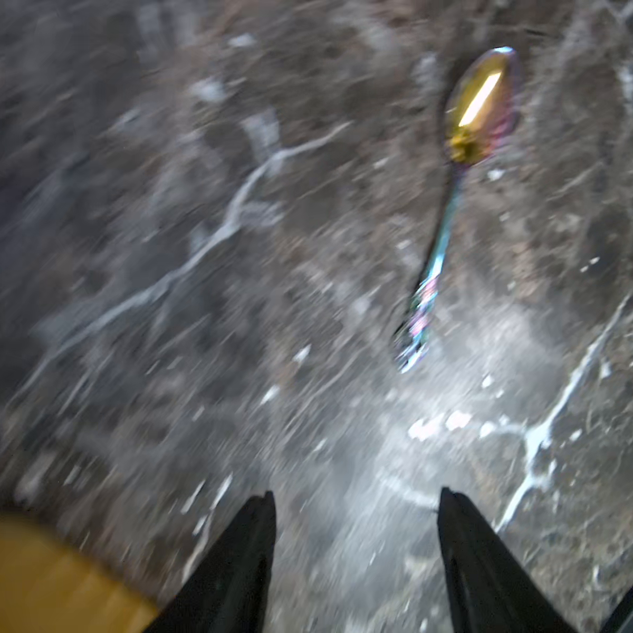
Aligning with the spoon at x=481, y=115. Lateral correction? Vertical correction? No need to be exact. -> 3 inches to the right, 3 inches up
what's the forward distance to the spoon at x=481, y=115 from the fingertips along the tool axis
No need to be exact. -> 6 inches
